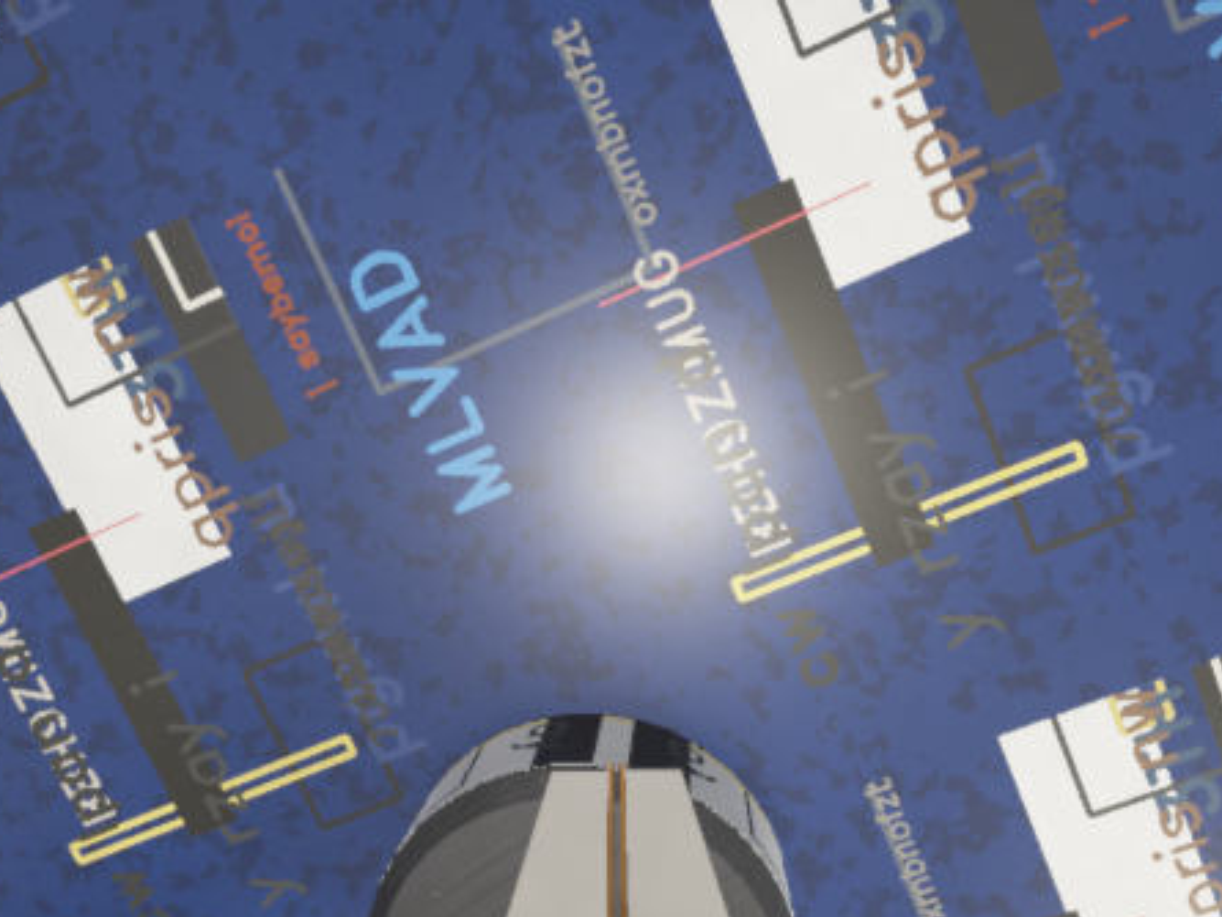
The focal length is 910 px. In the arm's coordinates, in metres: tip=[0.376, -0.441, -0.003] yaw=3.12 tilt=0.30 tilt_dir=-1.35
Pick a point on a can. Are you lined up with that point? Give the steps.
Can: at (484, 852)
Where the gripper would land: (642, 636)
Offset right in the image ≈ -0.028 m
Offset up in the image ≈ -0.032 m
Image right, in the arm's axes = (cos(yaw), sin(yaw)) = (cos(3.12), sin(3.12)) = (-1.000, 0.022)
Image up, in the arm's axes = (-sin(yaw), cos(yaw)) = (-0.022, -1.000)
Move = offset right × image right + offset up × image up = -0.028 × (-1.000, 0.022) + (-0.032) × (-0.022, -1.000) = (0.029, 0.031) m
Target = tip + move = (0.376, -0.441) + (0.029, 0.031) = (0.405, -0.410) m
Distance to move = √(0.029² + 0.031²) = 0.042 m
Lined up (within 0.02 m)? 0.042 ≥ 0.02, so no
